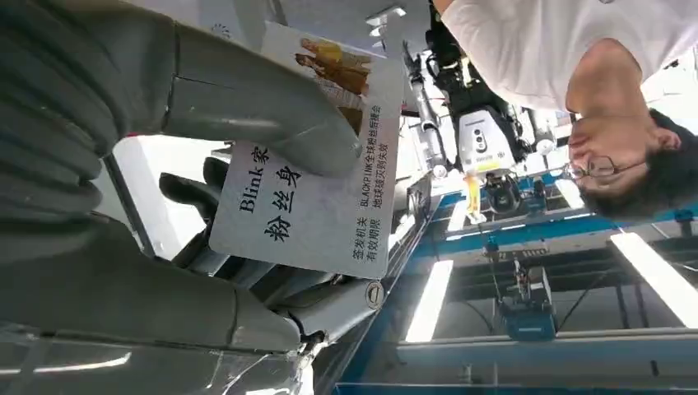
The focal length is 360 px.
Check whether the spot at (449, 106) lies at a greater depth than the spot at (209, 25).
Yes

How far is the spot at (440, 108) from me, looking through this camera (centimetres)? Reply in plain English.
Around 222cm.

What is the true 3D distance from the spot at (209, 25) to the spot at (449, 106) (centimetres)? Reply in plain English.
My estimate is 129cm.

